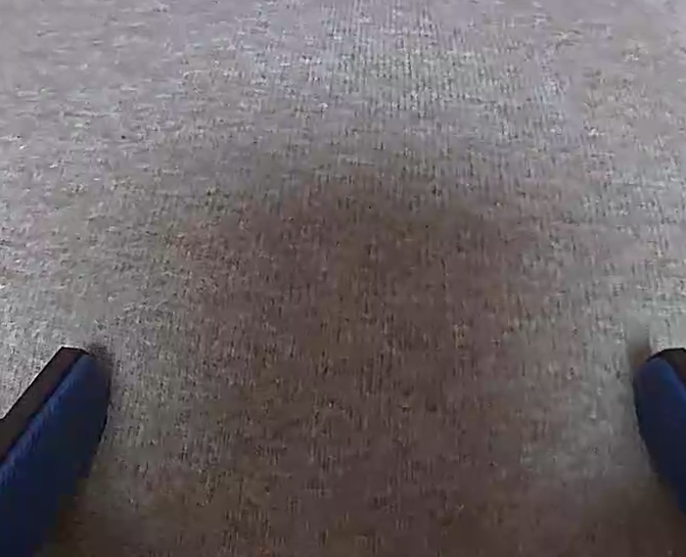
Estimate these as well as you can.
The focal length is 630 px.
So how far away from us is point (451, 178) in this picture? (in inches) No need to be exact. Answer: 5
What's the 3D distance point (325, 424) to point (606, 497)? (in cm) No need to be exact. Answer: 5
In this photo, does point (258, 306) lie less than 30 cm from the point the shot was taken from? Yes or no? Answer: Yes.
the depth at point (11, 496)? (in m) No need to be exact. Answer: 0.08
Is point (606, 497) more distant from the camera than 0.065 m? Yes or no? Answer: Yes.
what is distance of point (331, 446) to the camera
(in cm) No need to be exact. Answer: 11
